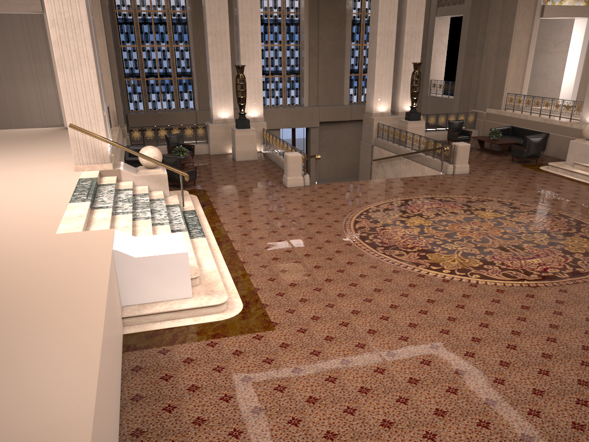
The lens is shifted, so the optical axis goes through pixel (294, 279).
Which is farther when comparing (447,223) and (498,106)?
(498,106)

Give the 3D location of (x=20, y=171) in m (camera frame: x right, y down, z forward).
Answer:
(-5.63, -2.21, 10.42)

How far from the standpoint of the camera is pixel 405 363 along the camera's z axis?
5.72m

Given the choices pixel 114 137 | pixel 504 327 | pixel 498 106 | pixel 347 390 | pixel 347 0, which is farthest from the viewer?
pixel 347 0

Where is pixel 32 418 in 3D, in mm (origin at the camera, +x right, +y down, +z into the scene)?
(-1777, 945, 3436)

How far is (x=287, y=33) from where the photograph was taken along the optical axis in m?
23.4

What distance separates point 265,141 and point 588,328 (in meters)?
13.1

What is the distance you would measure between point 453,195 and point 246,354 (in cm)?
817

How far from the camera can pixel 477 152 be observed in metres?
17.2

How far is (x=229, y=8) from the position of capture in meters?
21.7

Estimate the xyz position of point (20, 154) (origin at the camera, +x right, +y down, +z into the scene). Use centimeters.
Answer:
(-655, -299, 1214)

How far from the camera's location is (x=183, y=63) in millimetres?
22668

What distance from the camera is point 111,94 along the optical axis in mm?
15153

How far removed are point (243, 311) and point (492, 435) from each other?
3.50 meters

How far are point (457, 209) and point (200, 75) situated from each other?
15.6 m

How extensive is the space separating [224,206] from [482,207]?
19.0 feet

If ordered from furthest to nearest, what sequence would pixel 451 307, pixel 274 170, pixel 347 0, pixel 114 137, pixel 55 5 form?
pixel 347 0 > pixel 274 170 > pixel 114 137 > pixel 55 5 > pixel 451 307

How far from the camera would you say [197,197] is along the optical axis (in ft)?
39.9

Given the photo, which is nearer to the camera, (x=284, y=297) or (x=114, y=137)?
(x=284, y=297)

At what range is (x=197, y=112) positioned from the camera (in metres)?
22.7

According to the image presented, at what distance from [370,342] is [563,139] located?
13.3 meters

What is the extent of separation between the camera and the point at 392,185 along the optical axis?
43.1ft
